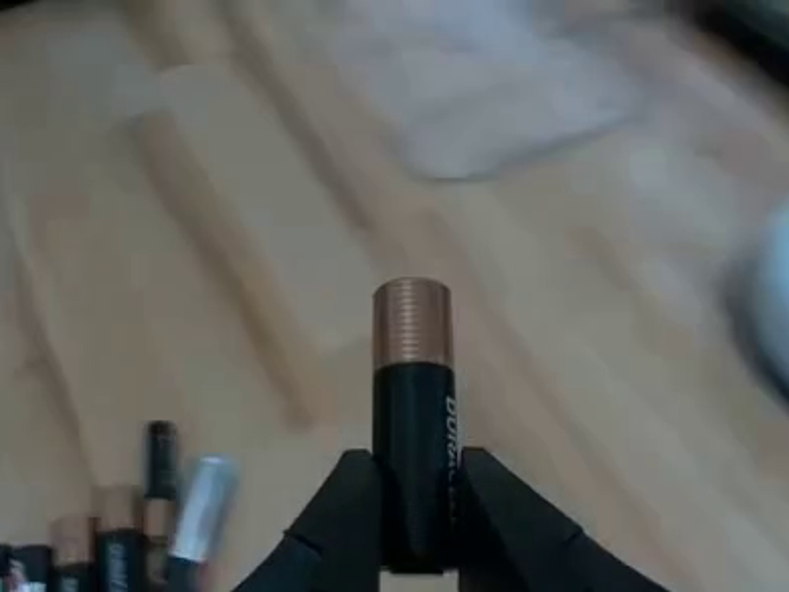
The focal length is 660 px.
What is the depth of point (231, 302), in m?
0.274
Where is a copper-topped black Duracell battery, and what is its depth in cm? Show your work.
Position in the image: (415, 415)
Edge pixels: (415, 279), (415, 572)
Apparent span = 572 - 279 = 293 px
Physical span: about 4.6 cm
Depth = focal length * physical span / apparent span = 660 * 4.6 / 293 = 10.4 cm
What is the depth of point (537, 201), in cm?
30.3
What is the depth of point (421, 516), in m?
0.092
